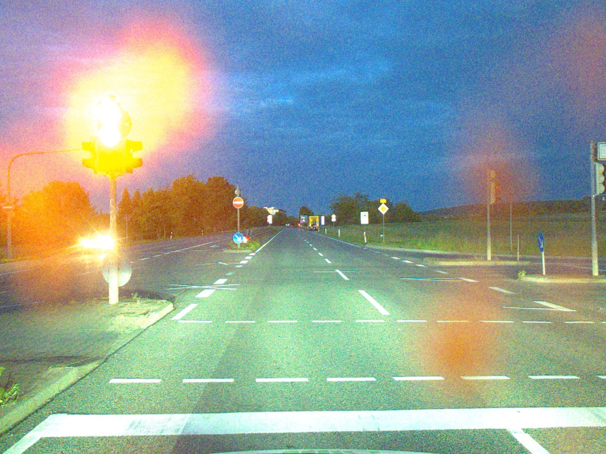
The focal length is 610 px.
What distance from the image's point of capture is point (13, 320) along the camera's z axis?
932 centimetres

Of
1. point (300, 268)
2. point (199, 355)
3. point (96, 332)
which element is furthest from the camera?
point (300, 268)

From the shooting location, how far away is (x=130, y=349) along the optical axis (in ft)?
24.6

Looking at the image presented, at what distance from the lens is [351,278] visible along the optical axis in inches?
713

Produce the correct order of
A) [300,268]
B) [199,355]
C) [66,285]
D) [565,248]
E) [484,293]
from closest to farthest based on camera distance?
[199,355] < [484,293] < [66,285] < [300,268] < [565,248]

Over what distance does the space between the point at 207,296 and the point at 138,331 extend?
4691mm

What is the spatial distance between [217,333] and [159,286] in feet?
23.8

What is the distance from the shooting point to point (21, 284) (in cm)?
1770

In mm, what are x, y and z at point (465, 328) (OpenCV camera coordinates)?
(2450, 1459, 9260)

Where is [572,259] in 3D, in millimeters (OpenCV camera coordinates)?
(12550, 1442, 28520)

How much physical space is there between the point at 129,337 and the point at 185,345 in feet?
3.17

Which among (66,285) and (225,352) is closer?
(225,352)

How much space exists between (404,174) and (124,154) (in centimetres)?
3686

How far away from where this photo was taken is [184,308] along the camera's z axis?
1116 cm

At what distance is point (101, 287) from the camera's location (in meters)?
15.7

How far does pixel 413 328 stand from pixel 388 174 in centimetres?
3744

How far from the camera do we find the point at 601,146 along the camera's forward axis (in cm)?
1758

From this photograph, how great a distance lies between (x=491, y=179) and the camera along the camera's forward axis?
2599cm

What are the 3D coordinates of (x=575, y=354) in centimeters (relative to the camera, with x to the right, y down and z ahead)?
(327, 146, 736)

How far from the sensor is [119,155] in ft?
33.7

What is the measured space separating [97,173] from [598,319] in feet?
29.1

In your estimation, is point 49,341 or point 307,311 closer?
point 49,341

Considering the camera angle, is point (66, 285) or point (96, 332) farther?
point (66, 285)
